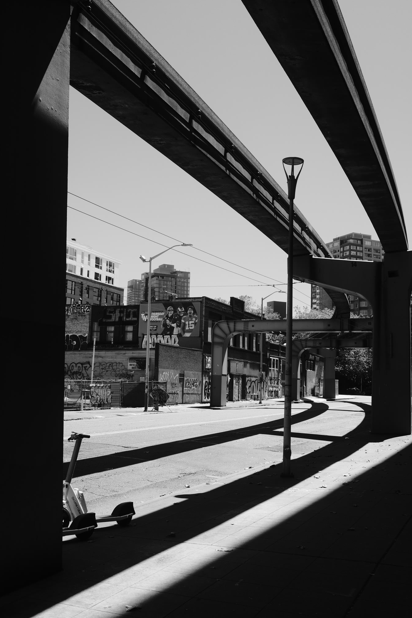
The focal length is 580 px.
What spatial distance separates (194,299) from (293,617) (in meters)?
52.2

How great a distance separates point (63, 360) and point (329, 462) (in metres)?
9.59

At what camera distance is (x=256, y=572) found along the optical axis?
5122 millimetres

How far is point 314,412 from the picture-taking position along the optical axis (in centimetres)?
3562

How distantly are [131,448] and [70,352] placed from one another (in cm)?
3940

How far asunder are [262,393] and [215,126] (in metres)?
43.6

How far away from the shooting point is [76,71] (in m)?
10.2

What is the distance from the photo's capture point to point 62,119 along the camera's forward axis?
18.1 feet

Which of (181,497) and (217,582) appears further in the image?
(181,497)

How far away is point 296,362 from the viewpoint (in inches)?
1980

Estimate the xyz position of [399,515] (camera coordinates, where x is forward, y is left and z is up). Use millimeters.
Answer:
(7632, -2566, -2734)

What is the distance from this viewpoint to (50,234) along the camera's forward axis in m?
5.23

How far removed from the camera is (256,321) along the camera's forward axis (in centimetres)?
3808

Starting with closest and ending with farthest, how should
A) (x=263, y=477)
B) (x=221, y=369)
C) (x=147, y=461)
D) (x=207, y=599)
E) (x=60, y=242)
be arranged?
(x=207, y=599)
(x=60, y=242)
(x=263, y=477)
(x=147, y=461)
(x=221, y=369)

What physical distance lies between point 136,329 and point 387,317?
4090 centimetres

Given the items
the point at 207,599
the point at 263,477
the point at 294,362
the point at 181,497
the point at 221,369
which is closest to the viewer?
the point at 207,599

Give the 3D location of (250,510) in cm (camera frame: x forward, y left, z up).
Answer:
(786, -60, -274)

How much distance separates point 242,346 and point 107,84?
5120 cm

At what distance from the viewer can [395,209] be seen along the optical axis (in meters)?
16.9

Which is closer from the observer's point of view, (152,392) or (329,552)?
(329,552)

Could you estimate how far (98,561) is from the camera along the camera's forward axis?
18.0 feet

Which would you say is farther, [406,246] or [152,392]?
[152,392]

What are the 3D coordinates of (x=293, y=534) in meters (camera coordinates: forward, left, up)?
(6.49, -0.98, -2.53)
